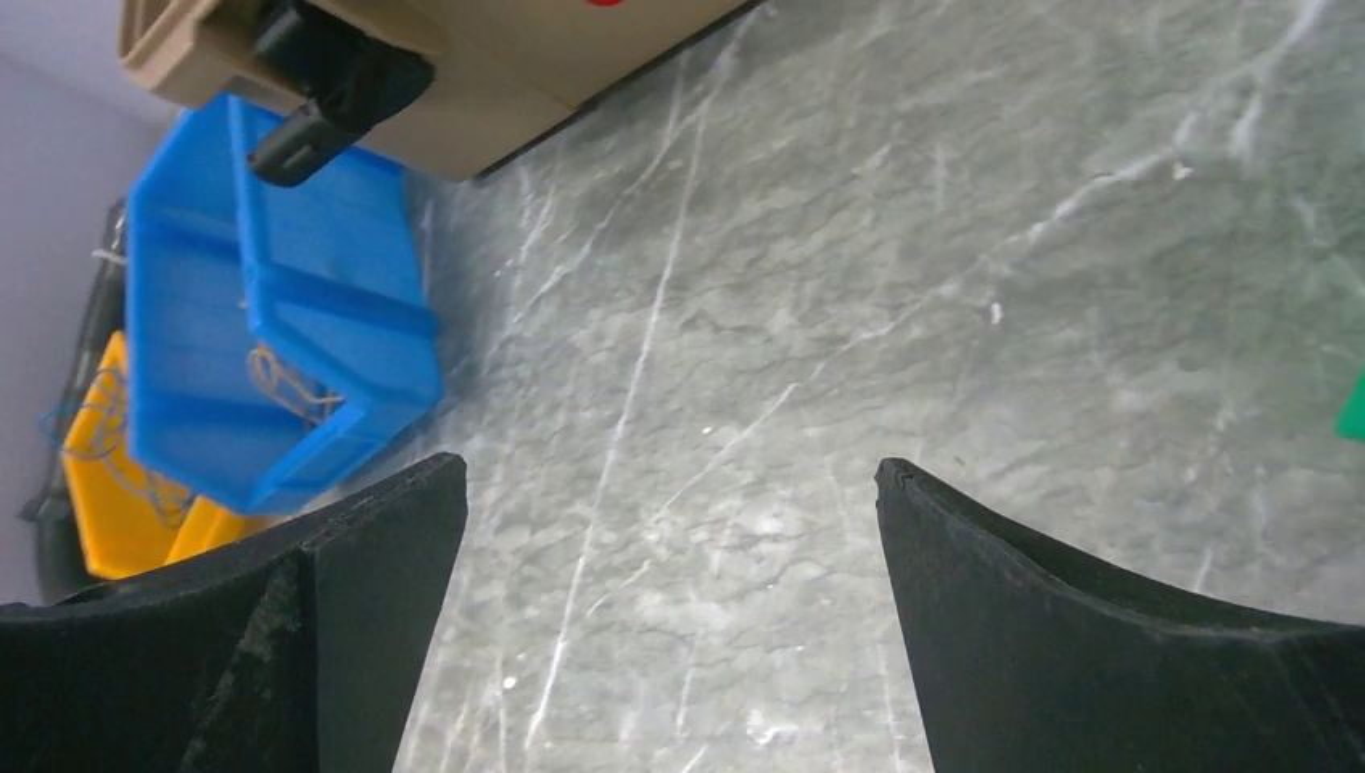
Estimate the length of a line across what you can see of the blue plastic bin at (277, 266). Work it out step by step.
Physical size ≈ 18.8 cm
Opposite edges: (127, 305), (425, 305)
Size in the image = 425 - 127 = 298 px
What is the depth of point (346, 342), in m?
0.361
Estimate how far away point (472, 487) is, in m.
0.397
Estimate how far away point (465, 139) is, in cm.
39.0
